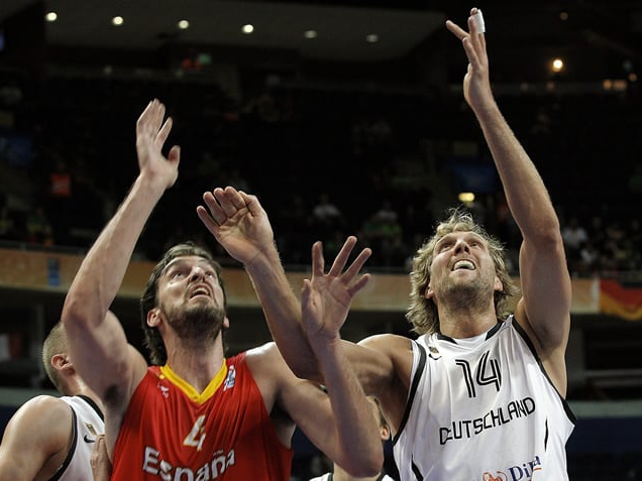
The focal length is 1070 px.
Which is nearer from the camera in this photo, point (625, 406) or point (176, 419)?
point (176, 419)

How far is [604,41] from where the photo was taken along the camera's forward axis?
29834 millimetres

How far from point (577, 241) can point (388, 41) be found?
9.96 meters

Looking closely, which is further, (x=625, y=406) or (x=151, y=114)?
(x=625, y=406)

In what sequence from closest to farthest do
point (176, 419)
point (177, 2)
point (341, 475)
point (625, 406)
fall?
1. point (176, 419)
2. point (341, 475)
3. point (625, 406)
4. point (177, 2)

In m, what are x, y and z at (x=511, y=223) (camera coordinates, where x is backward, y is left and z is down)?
(-22.35, -3.97, -0.36)

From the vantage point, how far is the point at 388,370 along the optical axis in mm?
4841

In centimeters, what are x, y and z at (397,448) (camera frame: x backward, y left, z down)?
(-488, -35, 95)

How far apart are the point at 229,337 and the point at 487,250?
17113mm

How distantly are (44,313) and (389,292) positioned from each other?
6.75 m

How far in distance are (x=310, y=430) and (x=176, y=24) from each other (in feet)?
78.8

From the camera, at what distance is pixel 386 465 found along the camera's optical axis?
64.9 ft

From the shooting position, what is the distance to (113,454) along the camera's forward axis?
4.52m

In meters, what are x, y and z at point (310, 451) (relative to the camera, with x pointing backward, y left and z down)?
(-18.73, 0.19, 3.69)

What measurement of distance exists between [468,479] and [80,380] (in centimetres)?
239

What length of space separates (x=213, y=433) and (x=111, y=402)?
454 millimetres

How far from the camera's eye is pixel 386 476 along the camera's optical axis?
6686 mm

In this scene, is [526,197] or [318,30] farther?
[318,30]

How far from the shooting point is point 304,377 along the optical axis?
4.49 m

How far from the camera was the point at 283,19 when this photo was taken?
27.5 m

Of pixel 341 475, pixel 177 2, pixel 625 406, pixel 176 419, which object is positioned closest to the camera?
pixel 176 419

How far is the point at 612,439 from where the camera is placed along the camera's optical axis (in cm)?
2015

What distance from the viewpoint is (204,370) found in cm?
480
